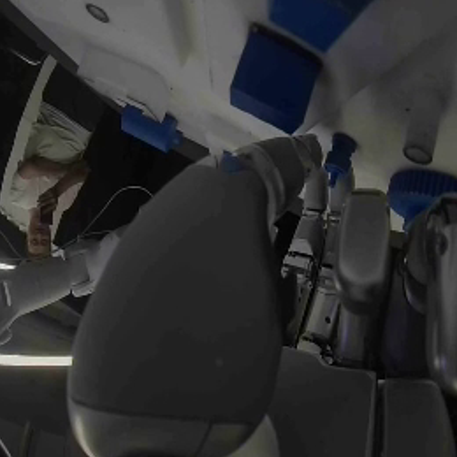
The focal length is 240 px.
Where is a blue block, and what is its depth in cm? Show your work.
Pixel: (273, 81)
Endpoints: (238, 67), (311, 95)
Apparent size = √((311 − 238)² + (95 − 67)²) = 78 px
Physical size ≈ 2.1 cm
Depth = focal length × physical size ÷ apparent size = 240 × 2.1 ÷ 78 = 6.5 cm
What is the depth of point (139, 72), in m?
0.149
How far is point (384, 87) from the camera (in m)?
0.069
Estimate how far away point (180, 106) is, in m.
0.206
